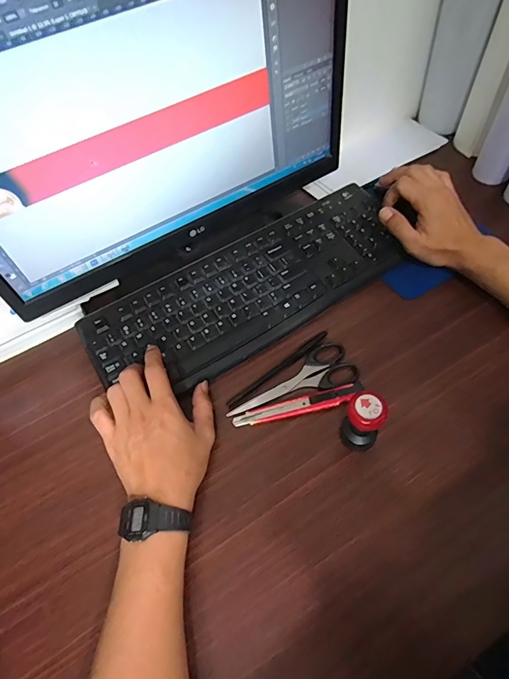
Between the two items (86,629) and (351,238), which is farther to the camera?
(351,238)

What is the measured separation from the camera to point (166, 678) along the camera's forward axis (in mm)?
285

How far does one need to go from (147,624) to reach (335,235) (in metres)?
0.474

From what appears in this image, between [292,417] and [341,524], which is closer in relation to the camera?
[341,524]

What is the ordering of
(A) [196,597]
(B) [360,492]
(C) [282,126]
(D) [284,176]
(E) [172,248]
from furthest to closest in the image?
(E) [172,248]
(D) [284,176]
(C) [282,126]
(B) [360,492]
(A) [196,597]

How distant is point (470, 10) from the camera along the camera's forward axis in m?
0.549

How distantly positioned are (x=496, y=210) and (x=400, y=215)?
0.224 m

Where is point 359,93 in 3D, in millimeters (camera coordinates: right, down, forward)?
(197, -460, 741)

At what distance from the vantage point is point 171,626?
1.011ft

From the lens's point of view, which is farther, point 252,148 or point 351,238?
point 351,238

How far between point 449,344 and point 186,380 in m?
0.314

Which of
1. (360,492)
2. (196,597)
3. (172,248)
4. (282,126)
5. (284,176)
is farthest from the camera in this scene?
(172,248)

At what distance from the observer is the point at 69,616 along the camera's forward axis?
1.151 feet

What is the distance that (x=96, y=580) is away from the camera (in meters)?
0.363

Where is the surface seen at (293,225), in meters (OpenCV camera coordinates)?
(0.054, -0.158, 0.552)

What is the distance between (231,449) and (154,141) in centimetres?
34.1

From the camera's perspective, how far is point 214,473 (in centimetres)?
40.9

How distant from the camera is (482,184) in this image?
2.079 ft

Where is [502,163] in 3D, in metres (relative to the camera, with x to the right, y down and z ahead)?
(0.371, -0.263, 0.593)

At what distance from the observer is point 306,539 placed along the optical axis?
1.219 feet

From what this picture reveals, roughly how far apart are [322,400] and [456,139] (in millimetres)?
546

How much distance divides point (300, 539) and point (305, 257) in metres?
0.336

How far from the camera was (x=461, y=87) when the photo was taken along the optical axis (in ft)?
2.063
